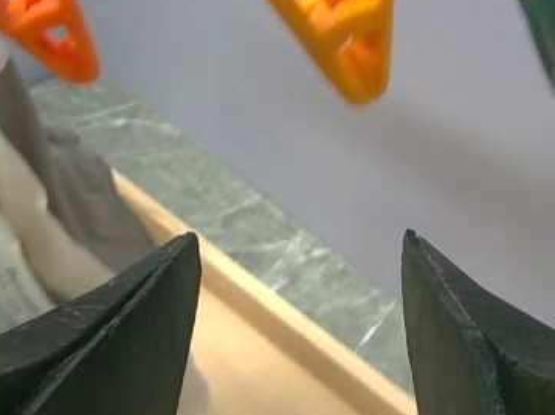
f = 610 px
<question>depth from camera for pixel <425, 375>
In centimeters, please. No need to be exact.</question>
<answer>11</answer>
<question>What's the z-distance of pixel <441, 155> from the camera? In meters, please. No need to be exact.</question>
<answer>0.47</answer>
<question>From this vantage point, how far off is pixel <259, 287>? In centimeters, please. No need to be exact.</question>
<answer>54</answer>
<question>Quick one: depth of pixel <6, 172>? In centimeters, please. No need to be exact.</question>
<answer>25</answer>
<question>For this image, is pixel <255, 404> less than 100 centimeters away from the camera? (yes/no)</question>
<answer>yes</answer>
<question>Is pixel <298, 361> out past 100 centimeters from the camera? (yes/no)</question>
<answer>no</answer>
